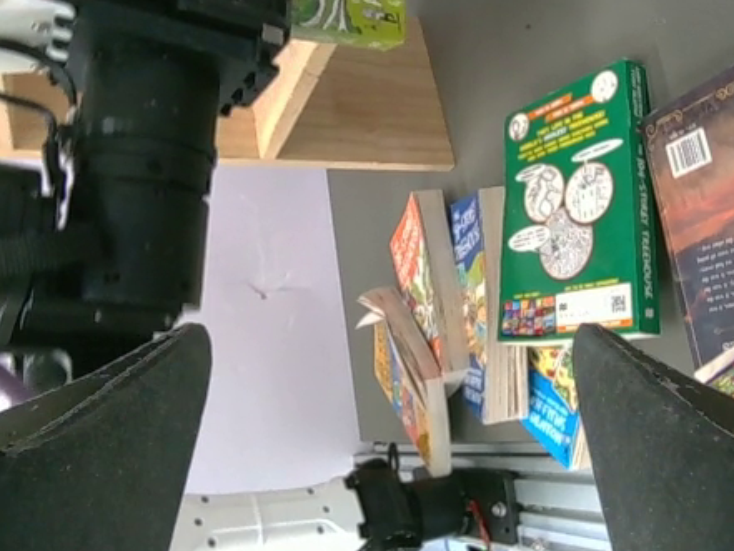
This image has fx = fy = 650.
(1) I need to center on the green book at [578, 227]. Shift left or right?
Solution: right
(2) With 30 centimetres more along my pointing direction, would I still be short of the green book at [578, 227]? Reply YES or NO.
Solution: NO
